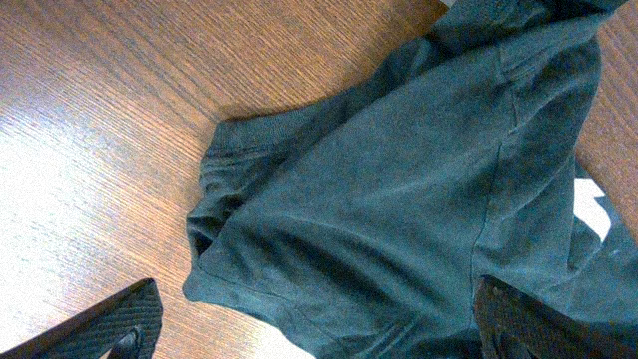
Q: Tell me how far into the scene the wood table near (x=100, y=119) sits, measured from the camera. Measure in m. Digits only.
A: 0.192
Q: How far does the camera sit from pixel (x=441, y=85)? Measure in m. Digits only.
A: 0.188
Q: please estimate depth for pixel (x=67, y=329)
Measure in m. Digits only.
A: 0.064
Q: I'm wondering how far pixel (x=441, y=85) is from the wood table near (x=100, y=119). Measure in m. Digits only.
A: 0.203
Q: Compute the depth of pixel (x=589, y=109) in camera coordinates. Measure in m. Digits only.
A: 0.200
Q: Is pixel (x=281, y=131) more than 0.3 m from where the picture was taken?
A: No.
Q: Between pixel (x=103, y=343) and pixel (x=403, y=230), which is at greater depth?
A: pixel (x=403, y=230)
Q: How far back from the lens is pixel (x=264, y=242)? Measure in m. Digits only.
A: 0.218
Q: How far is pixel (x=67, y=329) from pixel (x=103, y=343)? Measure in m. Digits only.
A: 0.009
